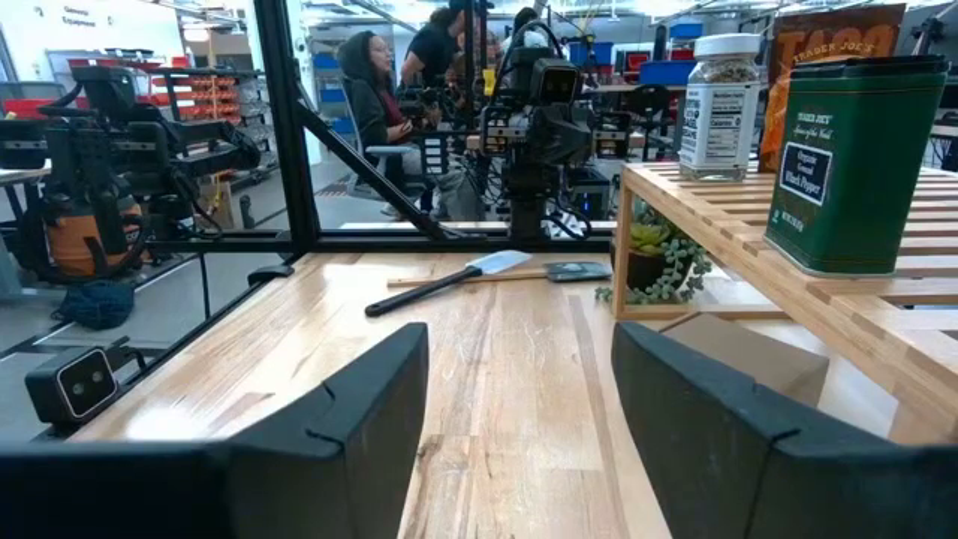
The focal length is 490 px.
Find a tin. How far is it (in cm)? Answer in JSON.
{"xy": [846, 157], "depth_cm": 18.0}
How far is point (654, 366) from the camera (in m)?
0.087
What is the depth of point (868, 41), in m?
0.354
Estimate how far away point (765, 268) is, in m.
0.221
